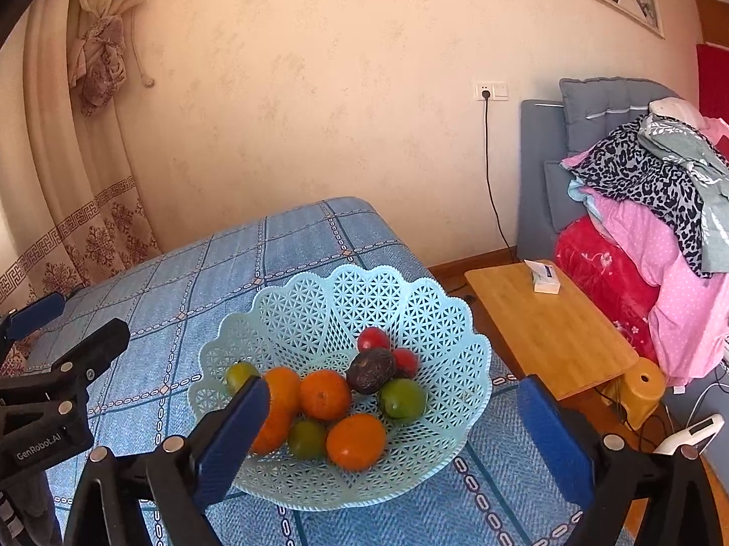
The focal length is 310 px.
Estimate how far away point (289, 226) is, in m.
0.520
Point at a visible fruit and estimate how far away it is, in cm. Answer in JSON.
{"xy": [356, 440], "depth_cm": 17.3}
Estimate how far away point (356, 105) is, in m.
1.026
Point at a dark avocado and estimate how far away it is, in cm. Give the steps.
Position in the image: (373, 367)
Endpoints: (351, 388), (390, 351)
Apparent size = √((390 − 351)² + (388 − 351)²) = 54 px
Actual size ≈ 3.9 cm
Depth = focal length × actual size ÷ apparent size = 310 × 3.9 ÷ 54 = 22.4 cm
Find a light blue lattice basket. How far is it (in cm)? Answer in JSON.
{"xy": [306, 324], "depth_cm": 28.3}
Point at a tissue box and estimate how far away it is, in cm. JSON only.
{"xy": [545, 279], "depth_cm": 95.8}
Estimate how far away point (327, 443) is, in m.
0.177
